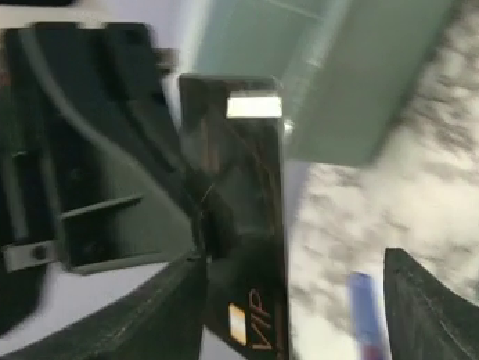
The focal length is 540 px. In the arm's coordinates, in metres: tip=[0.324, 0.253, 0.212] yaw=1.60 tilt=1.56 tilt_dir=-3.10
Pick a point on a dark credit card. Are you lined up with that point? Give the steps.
Dark credit card: at (233, 122)
Going straight down, the gripper lands at: (294, 260)
Error right in the picture ~ 0.011 m (as if seen from straight overhead; perspective puts the point's pixel left of the landing spot)
Error up in the picture ~ 0.034 m
Picture right, in the arm's axes = (cos(yaw), sin(yaw)) = (cos(1.60), sin(1.60)) = (-0.029, 1.000)
Picture up, in the arm's axes = (-sin(yaw), cos(yaw)) = (-1.000, -0.029)
Move = error right * picture right + error up * picture up = 0.011 * (-0.029, 1.000) + 0.034 * (-1.000, -0.029) = (-0.034, 0.010) m
Goal = tip + move = (0.324, 0.253) + (-0.034, 0.010) = (0.290, 0.263) m
Length of the move = sqrt((-0.034)**2 + 0.010**2) = 0.035 m
Lined up (within 0.02 m)? 0.035 >= 0.02, so no
